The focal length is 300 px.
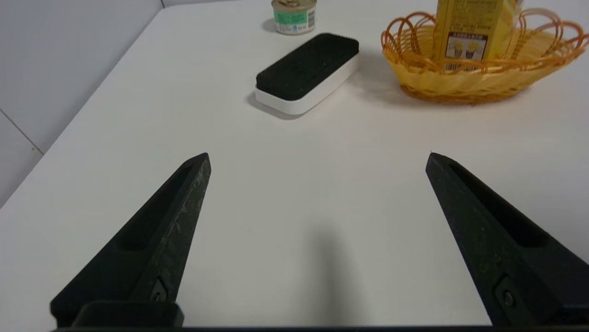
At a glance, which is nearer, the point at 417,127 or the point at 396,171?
the point at 396,171

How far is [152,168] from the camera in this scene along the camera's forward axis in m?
0.269

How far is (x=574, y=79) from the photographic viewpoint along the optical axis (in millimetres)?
315

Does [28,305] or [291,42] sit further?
[291,42]

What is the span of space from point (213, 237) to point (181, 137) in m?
0.126

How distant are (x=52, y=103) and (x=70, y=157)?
81mm

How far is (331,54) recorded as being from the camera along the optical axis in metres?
0.317

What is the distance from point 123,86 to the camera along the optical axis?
36.9 centimetres

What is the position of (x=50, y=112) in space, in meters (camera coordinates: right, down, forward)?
(-0.261, -0.060, 0.315)

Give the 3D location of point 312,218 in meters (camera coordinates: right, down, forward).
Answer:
(0.014, 0.037, 0.220)

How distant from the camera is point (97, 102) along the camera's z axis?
0.349m

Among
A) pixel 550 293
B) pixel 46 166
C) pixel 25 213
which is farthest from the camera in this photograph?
pixel 46 166

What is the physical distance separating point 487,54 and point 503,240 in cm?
26.0

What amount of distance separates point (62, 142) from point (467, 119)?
1.337 ft

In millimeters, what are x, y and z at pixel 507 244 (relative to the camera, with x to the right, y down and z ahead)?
(55, 20, 76)

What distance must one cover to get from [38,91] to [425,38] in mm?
411

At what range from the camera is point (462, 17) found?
0.256 m

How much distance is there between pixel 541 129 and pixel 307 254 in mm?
246

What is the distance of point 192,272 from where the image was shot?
197 millimetres

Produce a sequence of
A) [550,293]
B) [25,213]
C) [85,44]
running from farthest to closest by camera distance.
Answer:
[85,44], [25,213], [550,293]

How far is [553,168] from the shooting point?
0.781 feet

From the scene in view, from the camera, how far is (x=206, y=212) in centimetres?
23.0

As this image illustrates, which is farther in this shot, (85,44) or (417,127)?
(85,44)
